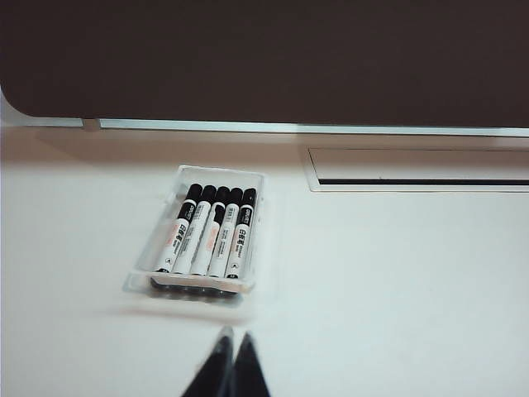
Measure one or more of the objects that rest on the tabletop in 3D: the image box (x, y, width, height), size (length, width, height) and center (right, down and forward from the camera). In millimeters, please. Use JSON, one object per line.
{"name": "clear plastic tray", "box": [136, 165, 130, 130], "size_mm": [173, 103, 33], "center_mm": [-55, 29, 378]}

